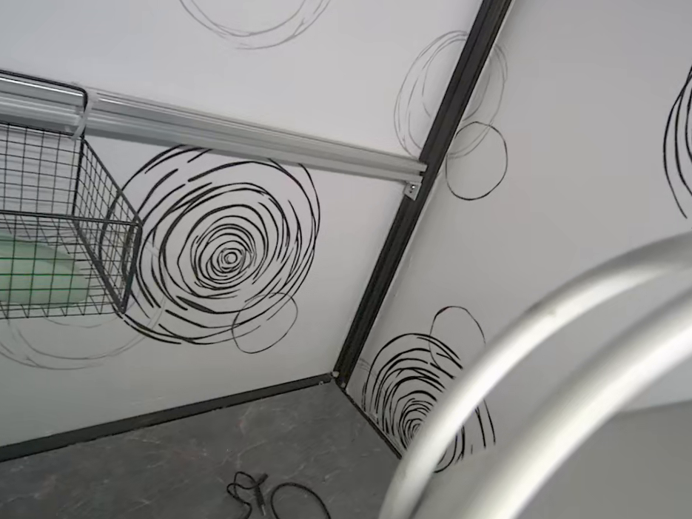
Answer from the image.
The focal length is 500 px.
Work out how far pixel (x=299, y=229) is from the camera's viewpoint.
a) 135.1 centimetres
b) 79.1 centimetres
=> b) 79.1 centimetres
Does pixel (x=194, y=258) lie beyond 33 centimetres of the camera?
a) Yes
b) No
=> a) Yes
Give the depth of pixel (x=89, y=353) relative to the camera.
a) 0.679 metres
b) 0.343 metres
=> a) 0.679 metres
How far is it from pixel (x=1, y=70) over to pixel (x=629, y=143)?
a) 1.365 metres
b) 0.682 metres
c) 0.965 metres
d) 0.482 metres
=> b) 0.682 metres
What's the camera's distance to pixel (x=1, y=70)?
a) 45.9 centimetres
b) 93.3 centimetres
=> a) 45.9 centimetres
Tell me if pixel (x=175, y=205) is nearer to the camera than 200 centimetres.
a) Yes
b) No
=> a) Yes
